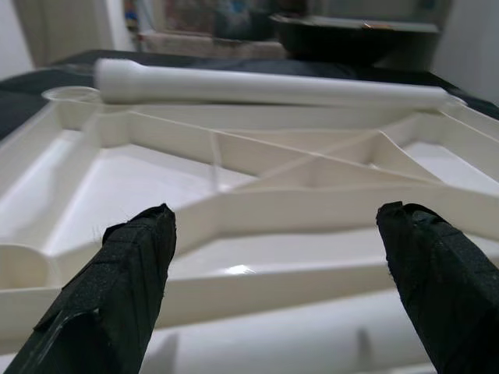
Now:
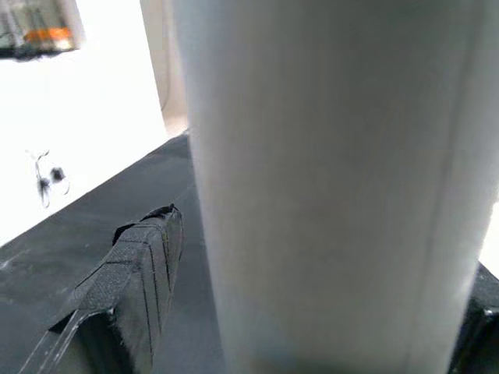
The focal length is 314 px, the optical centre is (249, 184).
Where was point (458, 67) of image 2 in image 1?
out of view
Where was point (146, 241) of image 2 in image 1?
on the gripper
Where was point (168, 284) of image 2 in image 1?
on the gripper
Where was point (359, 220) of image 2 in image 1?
out of view
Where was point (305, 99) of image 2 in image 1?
out of view
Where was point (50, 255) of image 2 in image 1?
out of view
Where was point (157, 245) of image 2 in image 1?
on the gripper
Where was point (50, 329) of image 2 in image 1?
on the gripper
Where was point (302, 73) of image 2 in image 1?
out of view
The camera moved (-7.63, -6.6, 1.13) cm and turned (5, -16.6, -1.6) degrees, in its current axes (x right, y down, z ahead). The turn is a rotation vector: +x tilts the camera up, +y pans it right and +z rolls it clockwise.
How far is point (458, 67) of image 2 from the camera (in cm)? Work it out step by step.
Match in image 1: out of view, so can't triangulate
Estimated depth ≈ 3.3 cm
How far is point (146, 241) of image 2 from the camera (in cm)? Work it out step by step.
Match in image 1: it moves with the camera, so can't triangulate
Estimated depth ≈ 7.6 cm
